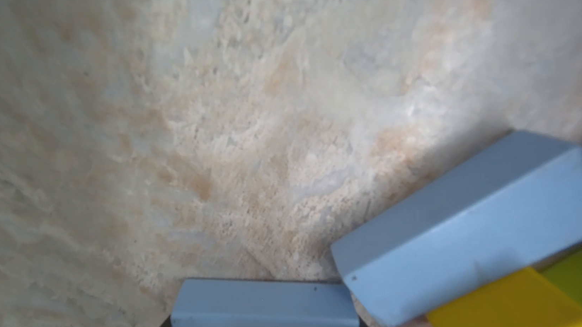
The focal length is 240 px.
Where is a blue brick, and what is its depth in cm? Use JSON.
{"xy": [508, 209], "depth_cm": 5.7}
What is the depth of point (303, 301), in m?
0.076
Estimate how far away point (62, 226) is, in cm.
7.5
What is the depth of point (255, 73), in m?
0.058
